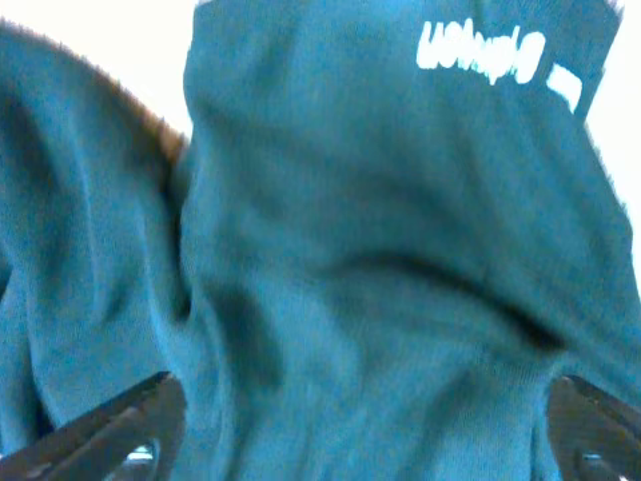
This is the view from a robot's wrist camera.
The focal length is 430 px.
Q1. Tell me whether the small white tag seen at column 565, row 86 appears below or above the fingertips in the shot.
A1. Above.

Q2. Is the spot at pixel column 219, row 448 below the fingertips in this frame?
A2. Yes.

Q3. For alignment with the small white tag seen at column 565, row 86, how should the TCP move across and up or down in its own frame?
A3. Right 0.065 meters and up 0.058 meters.

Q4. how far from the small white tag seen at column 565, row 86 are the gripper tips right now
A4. 0.116 meters.

